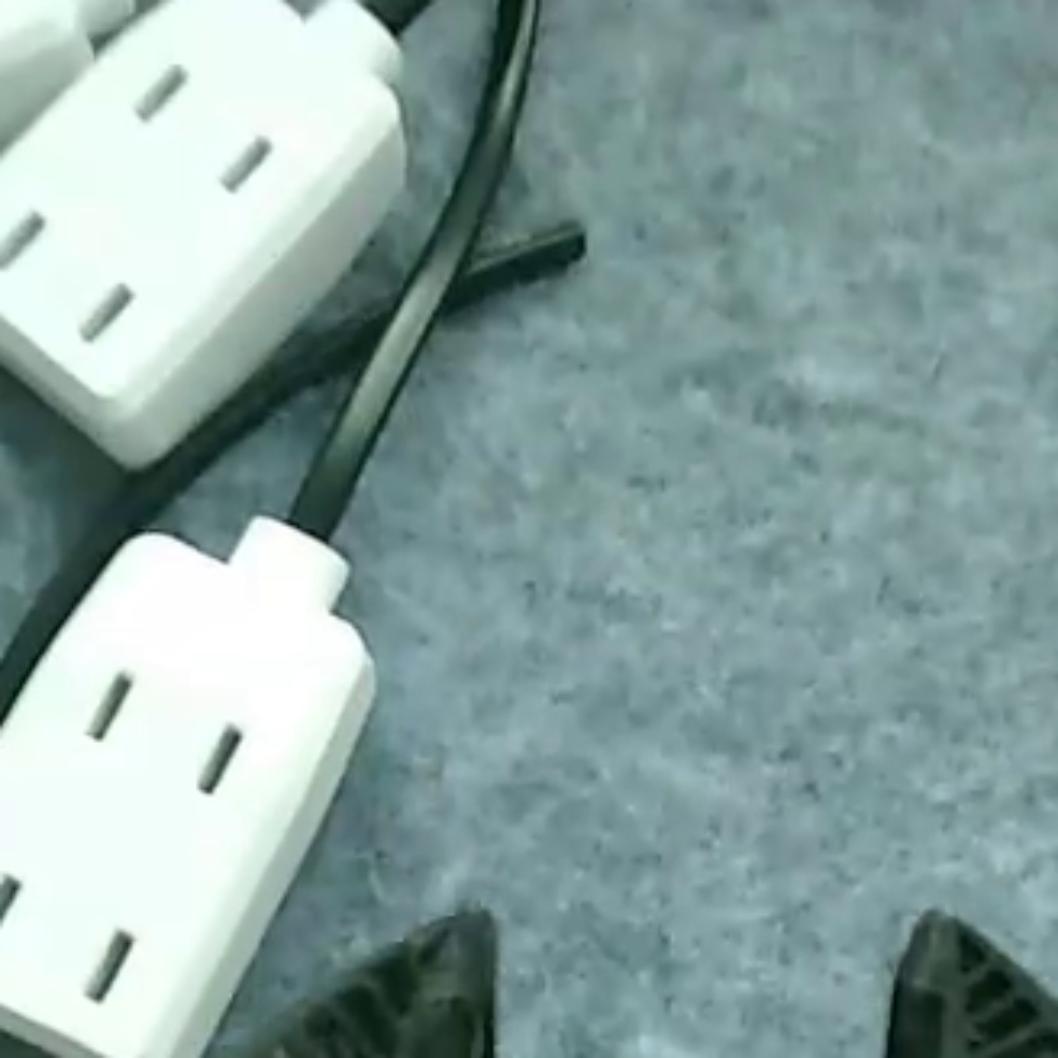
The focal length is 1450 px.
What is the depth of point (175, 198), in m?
0.154
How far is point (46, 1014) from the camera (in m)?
0.136
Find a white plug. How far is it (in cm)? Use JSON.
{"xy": [88, 908], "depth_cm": 13.8}
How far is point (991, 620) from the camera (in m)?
0.173
